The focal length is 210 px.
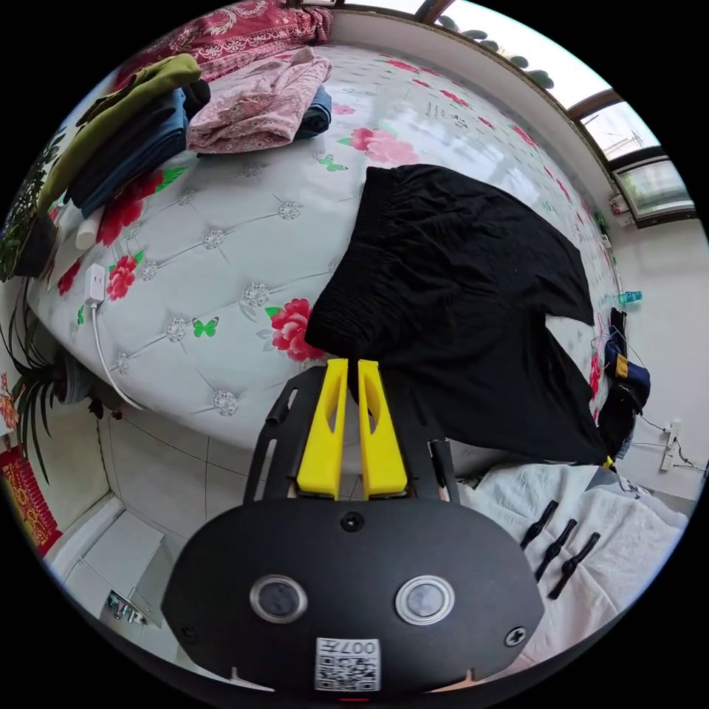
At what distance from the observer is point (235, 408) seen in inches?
8.92

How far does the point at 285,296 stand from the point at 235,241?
0.365ft

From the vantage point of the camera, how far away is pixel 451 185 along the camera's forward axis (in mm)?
291

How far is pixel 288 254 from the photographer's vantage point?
9.57 inches

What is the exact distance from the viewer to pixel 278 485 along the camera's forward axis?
59 millimetres

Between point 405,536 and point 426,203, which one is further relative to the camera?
point 426,203

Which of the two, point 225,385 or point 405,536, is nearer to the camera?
point 405,536

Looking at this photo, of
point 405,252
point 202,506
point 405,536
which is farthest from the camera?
point 202,506

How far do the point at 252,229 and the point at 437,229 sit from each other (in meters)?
0.28

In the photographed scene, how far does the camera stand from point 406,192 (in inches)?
10.88

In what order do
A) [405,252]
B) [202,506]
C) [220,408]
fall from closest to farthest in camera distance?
[220,408], [405,252], [202,506]

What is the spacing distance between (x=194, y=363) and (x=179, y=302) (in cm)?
8.7

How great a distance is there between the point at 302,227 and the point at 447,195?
10.69 inches

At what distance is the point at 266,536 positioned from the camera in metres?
0.04

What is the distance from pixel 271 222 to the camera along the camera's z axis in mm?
235

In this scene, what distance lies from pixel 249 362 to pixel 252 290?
0.09 metres

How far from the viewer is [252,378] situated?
0.23 meters

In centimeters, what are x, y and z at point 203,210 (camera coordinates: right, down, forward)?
(-22.9, -22.6, 20.9)

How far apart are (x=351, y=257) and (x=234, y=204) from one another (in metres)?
0.20

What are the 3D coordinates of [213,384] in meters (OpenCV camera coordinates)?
(-0.176, 0.028, 0.220)

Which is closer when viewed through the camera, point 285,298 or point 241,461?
point 285,298

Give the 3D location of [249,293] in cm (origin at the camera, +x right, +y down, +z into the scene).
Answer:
(-13.3, -8.5, 23.3)

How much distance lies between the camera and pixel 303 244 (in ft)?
0.81
